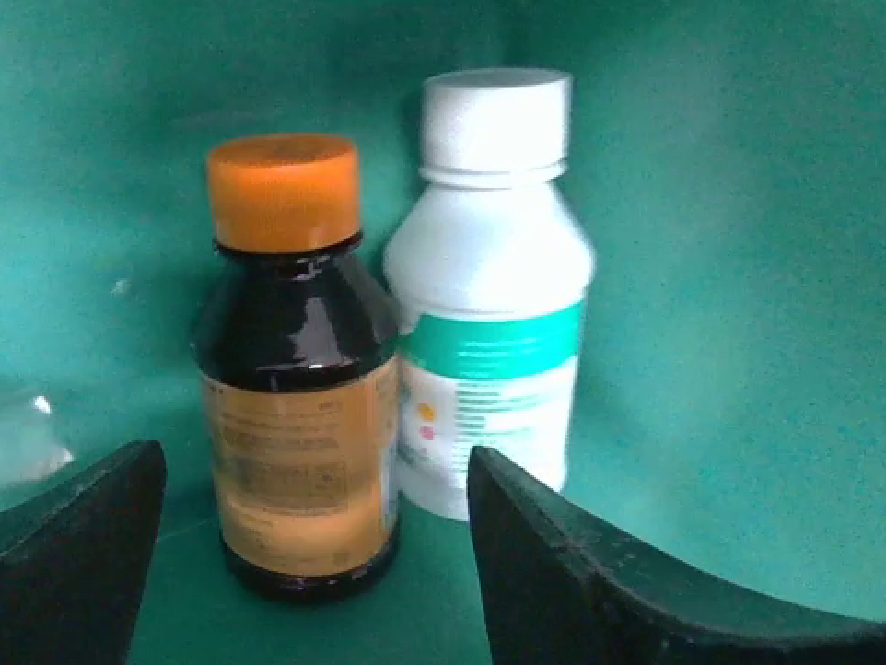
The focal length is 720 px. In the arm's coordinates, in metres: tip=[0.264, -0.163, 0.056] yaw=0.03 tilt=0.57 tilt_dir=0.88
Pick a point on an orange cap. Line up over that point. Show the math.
Orange cap: pixel (284, 192)
Going straight down, the gripper lands at: (348, 461)
Error right in the picture ≈ -0.009 m
Error up in the picture ≈ 0.055 m
Picture right, in the arm's axes = (cos(yaw), sin(yaw)) = (cos(0.03), sin(0.03)) = (1.000, 0.030)
Picture up, in the arm's axes = (-sin(yaw), cos(yaw)) = (-0.030, 1.000)
Move = error right × picture right + error up × picture up = -0.009 × (1.000, 0.030) + 0.055 × (-0.030, 1.000) = (-0.011, 0.055) m
New position = tip + move = (0.264, -0.163) + (-0.011, 0.055) = (0.253, -0.108) m
Length of the move = √((-0.011)² + 0.055²) = 0.056 m
Lined up before moving (within 0.02 m)? 0.056 ≥ 0.02, so no
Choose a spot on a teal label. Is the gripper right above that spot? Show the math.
Teal label: pixel (457, 349)
Going straight down, the gripper lands at: (348, 461)
Error right in the picture ≈ 0.027 m
Error up in the picture ≈ 0.020 m
Picture right, in the arm's axes = (cos(yaw), sin(yaw)) = (cos(0.03), sin(0.03)) = (1.000, 0.030)
Picture up, in the arm's axes = (-sin(yaw), cos(yaw)) = (-0.030, 1.000)
Move = error right × picture right + error up × picture up = 0.027 × (1.000, 0.030) + 0.020 × (-0.030, 1.000) = (0.026, 0.021) m
New position = tip + move = (0.264, -0.163) + (0.026, 0.021) = (0.290, -0.142) m
Length of the move = √(0.026² + 0.021²) = 0.033 m
Lined up (within 0.02 m)? 0.033 ≥ 0.02, so no
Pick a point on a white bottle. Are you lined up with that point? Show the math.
White bottle: pixel (489, 260)
Going straight down, the gripper lands at: (348, 461)
Error right in the picture ≈ 0.032 m
Error up in the picture ≈ 0.039 m
Picture right, in the arm's axes = (cos(yaw), sin(yaw)) = (cos(0.03), sin(0.03)) = (1.000, 0.030)
Picture up, in the arm's axes = (-sin(yaw), cos(yaw)) = (-0.030, 1.000)
Move = error right × picture right + error up × picture up = 0.032 × (1.000, 0.030) + 0.039 × (-0.030, 1.000) = (0.031, 0.040) m
New position = tip + move = (0.264, -0.163) + (0.031, 0.040) = (0.295, -0.123) m
Length of the move = √(0.031² + 0.040²) = 0.051 m
Lined up (within 0.02 m)? 0.051 ≥ 0.02, so no
